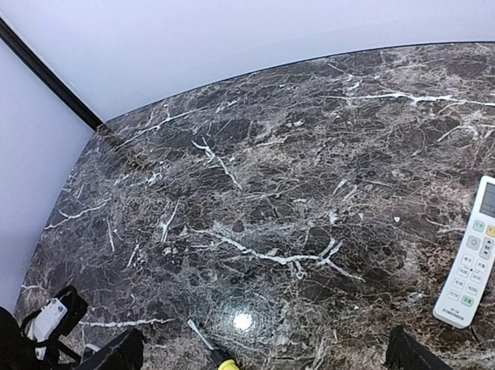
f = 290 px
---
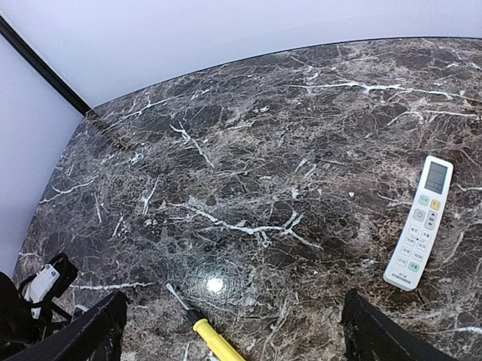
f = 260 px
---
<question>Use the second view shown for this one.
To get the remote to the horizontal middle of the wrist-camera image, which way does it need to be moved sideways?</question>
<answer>left</answer>
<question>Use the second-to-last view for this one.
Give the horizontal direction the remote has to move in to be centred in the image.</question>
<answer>left</answer>
